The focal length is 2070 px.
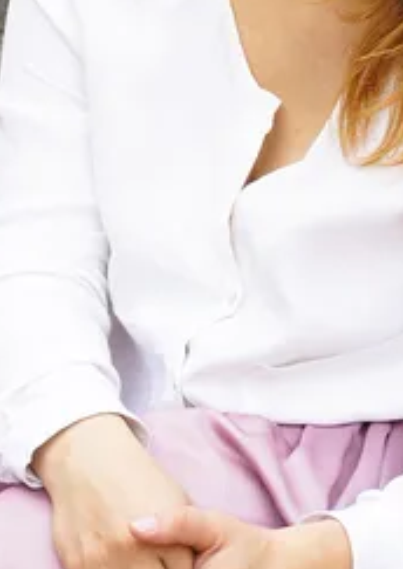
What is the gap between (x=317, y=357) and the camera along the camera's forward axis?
7.96 ft

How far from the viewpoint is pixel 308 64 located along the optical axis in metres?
2.46

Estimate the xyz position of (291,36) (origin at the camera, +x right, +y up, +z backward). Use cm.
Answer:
(11, 30, -247)

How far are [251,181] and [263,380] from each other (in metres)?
0.23

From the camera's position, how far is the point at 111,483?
219cm

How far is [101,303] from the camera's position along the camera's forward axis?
2520mm

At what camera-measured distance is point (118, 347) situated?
2.65 metres

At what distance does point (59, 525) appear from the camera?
7.22 ft

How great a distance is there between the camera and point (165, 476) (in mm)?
2229

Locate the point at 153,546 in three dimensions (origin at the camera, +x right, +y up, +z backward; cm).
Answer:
(-5, -27, -214)

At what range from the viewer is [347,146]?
2346 millimetres

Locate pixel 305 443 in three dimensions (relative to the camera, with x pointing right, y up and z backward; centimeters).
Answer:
(12, -18, -240)

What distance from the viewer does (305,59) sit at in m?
2.46

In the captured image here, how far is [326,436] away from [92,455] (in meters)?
0.32
